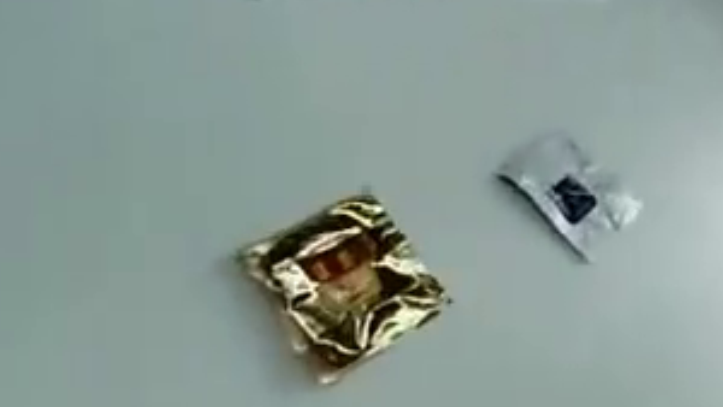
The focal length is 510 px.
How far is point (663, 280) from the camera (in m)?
0.23
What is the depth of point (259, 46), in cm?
26.2
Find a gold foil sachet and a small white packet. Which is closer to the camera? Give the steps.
Gold foil sachet: pixel (343, 275), depth: about 19.7 cm
Small white packet: pixel (579, 196), depth: about 24.7 cm
Compare the depths: 19.7 < 24.7
Closer: gold foil sachet
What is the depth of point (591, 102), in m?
0.30
